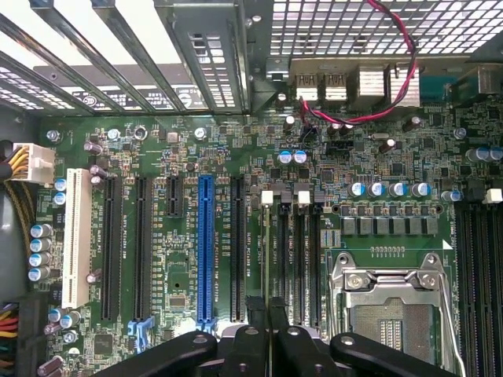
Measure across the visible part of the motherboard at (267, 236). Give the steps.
Actual span: about 26.5 cm
Edge pixels: (50, 240), (456, 234)
Apparent span = sqrt((456 - 50)^2 + (240 - 234)^2) = 406 px
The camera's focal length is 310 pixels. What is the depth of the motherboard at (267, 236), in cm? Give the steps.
Depth = focal length * actual span / apparent span = 310 * 26.5 / 406 = 20.2 cm
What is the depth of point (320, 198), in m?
0.18
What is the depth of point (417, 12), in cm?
13.3
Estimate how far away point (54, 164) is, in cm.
20.7
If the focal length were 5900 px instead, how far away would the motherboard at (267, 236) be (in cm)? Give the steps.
Depth = focal length * actual span / apparent span = 5900 * 26.5 / 406 = 385.1 cm
